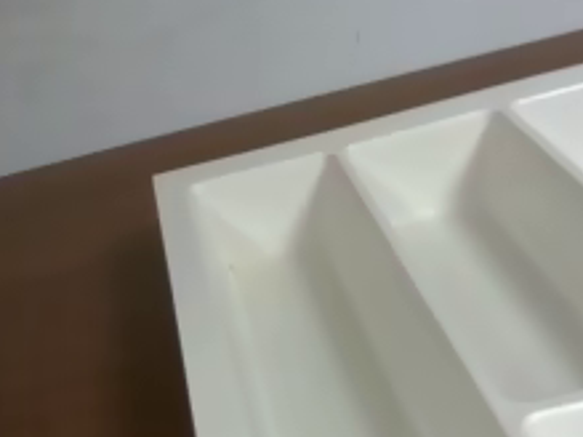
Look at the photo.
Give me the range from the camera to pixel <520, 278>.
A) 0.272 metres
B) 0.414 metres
B

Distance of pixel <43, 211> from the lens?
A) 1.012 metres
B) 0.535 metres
B

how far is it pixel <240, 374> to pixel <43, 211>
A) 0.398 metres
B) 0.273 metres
B

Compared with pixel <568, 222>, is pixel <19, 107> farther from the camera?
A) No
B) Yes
B

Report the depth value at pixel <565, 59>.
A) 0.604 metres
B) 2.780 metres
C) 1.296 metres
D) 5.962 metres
A

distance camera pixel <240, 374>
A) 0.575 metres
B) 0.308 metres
B

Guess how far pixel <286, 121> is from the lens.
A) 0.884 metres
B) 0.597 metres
B

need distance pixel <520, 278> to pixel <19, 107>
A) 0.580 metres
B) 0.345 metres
B

